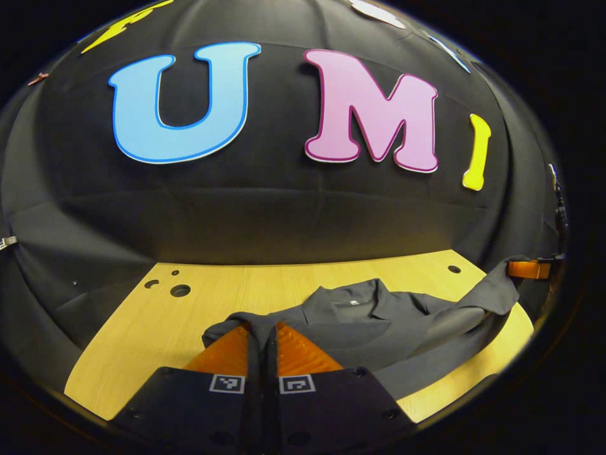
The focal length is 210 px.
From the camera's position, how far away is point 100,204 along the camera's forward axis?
0.309 metres

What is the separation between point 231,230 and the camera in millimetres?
457

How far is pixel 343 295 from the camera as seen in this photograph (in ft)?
1.459

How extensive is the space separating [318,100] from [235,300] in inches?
20.26

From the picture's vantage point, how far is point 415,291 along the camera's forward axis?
1.548ft

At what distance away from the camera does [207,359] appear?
0.253 ft

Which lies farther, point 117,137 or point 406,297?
point 406,297

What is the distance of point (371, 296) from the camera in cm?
44.4

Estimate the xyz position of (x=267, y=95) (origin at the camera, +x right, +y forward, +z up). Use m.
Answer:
(-0.050, 0.300, 0.281)

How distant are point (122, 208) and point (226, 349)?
48.2cm

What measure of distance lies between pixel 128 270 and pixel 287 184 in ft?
1.844

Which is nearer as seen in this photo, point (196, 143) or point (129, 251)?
point (196, 143)

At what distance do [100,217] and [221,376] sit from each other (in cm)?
57.1

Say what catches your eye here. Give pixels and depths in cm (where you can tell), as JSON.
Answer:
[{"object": "sleeve", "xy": [485, 300]}, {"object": "dark grey collared garment", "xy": [365, 322], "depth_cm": 36.2}, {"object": "light wooden worktop", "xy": [163, 328], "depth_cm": 28.4}]

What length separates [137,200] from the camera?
345mm

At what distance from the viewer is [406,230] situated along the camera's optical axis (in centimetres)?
54.0

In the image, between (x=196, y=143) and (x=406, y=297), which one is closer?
(x=196, y=143)

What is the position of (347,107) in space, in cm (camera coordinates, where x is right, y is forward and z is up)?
(10.3, 33.2, 26.9)
